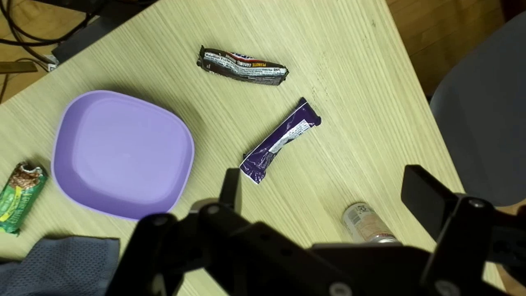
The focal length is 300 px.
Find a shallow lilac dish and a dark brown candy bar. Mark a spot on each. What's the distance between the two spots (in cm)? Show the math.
Shallow lilac dish: at (123, 153), depth ≈ 45.4 cm
Dark brown candy bar: at (243, 67), depth ≈ 41.7 cm
Gap across the image ≈ 22.0 cm
Depth gap = 45.4 - 41.7 = 3.7 cm
Straight-line distance = √(gap across the image² + depth gap²) = √(22.0² + 3.7²) = 22.3 cm
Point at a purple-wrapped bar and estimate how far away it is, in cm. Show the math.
Location: (280, 140)
Edges: (247, 176), (312, 109)
Span in the image = √((312 - 247)² + (176 - 109)²) = 93 px
Real span ≈ 14.3 cm
Depth = focal length × real span / span in the image = 300 × 14.3 / 93 = 46.1 cm
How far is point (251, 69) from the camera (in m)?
0.415
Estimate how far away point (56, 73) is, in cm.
41.2
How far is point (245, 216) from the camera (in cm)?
50.7
